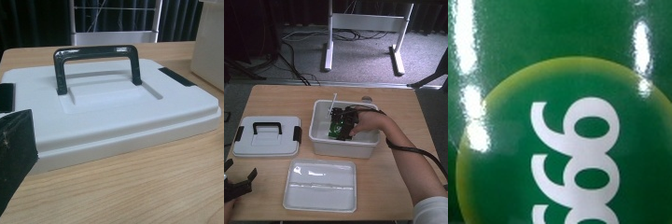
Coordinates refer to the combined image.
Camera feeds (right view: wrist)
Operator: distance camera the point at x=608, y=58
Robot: Looks like 7.8cm.
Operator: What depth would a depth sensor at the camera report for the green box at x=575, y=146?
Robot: About 7.9cm.
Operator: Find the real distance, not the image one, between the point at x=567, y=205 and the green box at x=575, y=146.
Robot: Around 1.4cm, point to point.
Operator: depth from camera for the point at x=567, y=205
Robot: Depth: 7.9cm.
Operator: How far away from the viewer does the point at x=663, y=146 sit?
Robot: Maybe 8.0cm.
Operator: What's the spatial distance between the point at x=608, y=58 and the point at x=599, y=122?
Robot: I'd say 1.4cm.
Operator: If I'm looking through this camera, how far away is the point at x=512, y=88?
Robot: Approximately 7.8cm.
